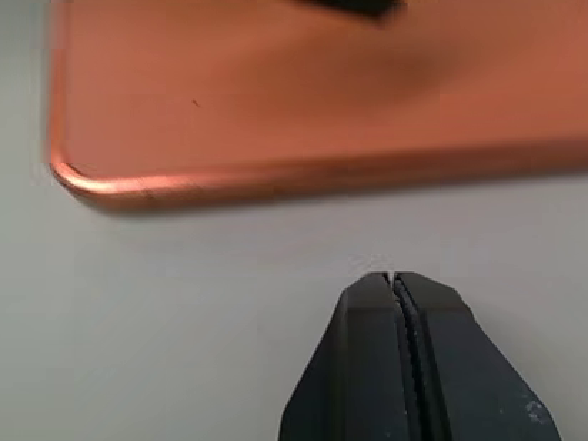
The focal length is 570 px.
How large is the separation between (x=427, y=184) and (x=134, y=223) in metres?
0.062

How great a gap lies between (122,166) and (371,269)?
5.4cm

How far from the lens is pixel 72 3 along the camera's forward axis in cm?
13.0

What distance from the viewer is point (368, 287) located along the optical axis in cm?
8.2

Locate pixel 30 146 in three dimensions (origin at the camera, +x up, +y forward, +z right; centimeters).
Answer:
(1.6, 13.1, -5.8)

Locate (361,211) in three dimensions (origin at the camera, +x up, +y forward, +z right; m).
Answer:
(0.002, 0.117, 0.014)

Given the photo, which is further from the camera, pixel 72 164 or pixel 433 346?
pixel 72 164

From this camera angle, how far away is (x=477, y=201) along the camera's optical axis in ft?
0.383

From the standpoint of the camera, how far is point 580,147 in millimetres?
114

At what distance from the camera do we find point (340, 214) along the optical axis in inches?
4.62

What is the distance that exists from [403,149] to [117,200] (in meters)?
0.059

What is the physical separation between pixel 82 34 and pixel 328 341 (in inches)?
3.69

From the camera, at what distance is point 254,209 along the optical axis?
11.9cm

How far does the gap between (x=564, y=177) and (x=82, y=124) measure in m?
0.103

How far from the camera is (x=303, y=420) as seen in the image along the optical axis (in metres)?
0.062

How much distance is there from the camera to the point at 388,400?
0.062 m

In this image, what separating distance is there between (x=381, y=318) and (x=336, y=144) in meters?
0.049

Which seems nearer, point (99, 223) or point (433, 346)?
point (433, 346)

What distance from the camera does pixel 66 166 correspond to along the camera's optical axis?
119mm

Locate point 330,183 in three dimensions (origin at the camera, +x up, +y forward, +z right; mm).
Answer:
(7, 116, 8)

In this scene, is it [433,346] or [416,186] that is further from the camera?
[416,186]
